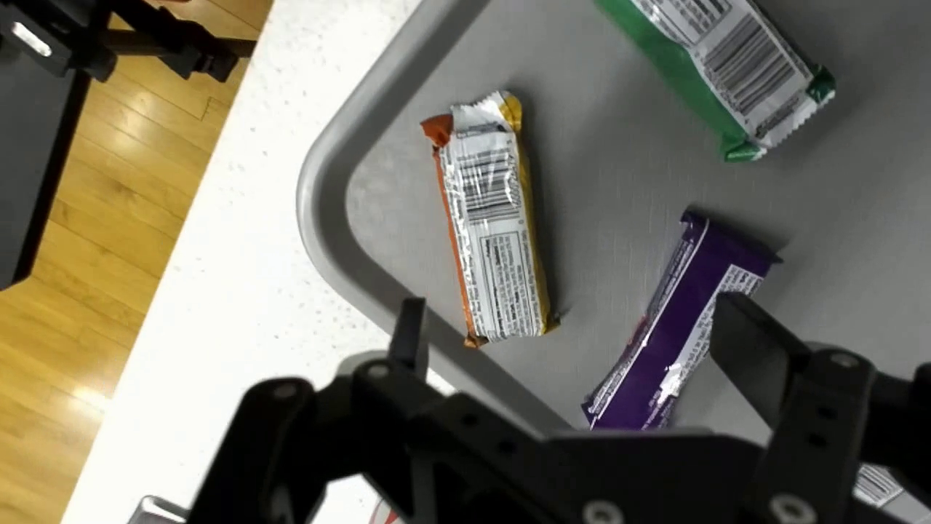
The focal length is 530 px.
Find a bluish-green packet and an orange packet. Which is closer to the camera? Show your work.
Bluish-green packet: pixel (877, 483), depth ~ 28.1 cm
Orange packet: pixel (494, 225), depth ~ 24.2 cm
Comparison: 24.2 < 28.1
Answer: orange packet
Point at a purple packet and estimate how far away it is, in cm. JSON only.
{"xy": [669, 328], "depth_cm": 26.0}
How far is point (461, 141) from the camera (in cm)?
23.3
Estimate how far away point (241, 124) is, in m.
0.27
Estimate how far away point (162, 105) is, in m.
1.14
